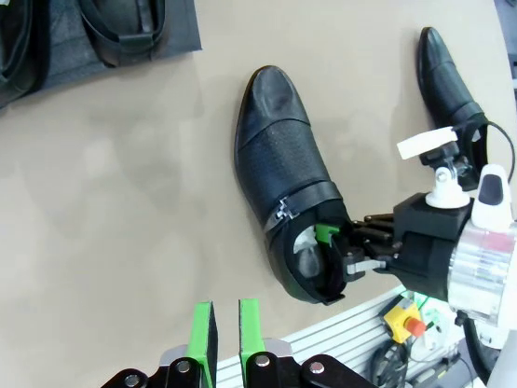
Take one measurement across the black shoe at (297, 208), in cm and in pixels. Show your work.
True span ~ 26.5 cm
Edge pixels: (248, 82), (333, 300)
Span in the image = sqrt((333 - 248)**2 + (300 - 82)**2) = 234 px
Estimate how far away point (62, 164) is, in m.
0.346
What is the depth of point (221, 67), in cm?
36.9
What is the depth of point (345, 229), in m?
0.339
